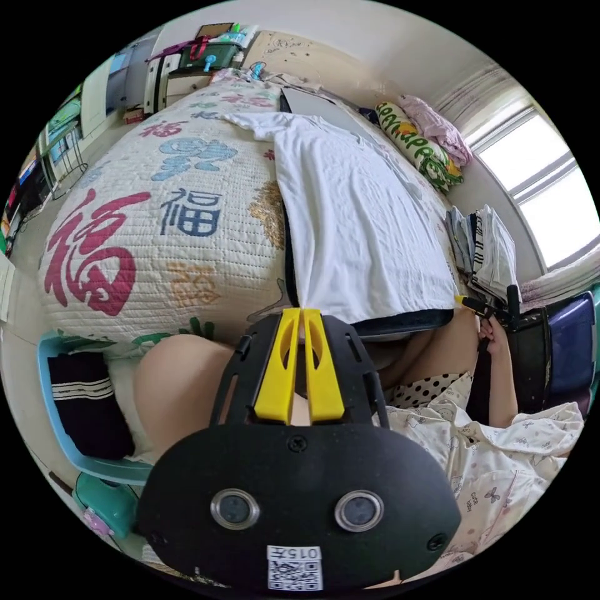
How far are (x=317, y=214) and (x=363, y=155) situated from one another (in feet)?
1.524

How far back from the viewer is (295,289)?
25.5 cm

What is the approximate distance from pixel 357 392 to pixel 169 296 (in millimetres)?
252

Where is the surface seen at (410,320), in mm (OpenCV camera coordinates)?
(245, 33, 358)

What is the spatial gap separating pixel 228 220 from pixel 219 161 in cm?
18.1

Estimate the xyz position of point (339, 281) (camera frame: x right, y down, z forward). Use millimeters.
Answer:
(57, -39, 275)

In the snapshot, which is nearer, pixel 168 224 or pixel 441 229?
pixel 168 224

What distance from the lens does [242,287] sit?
0.232 m

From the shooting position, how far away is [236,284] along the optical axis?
227 mm

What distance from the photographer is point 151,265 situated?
0.560ft

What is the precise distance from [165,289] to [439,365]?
71.9cm

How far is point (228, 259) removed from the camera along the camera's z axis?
21.1 cm

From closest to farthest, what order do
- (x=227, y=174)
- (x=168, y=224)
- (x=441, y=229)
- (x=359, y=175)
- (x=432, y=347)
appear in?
(x=168, y=224) < (x=227, y=174) < (x=359, y=175) < (x=432, y=347) < (x=441, y=229)

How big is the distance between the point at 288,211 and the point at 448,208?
1.772 m

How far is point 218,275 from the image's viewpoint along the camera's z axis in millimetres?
213

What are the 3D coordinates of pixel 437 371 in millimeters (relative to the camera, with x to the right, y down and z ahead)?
(436, 214, 453)

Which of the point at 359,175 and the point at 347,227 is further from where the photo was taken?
the point at 359,175

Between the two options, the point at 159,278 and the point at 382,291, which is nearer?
the point at 159,278

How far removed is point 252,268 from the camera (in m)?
0.227

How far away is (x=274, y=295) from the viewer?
10.02 inches

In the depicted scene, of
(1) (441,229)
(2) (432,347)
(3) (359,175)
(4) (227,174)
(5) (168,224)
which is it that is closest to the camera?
(5) (168,224)

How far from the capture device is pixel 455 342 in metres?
0.447

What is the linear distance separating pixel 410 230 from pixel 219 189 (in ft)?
1.593
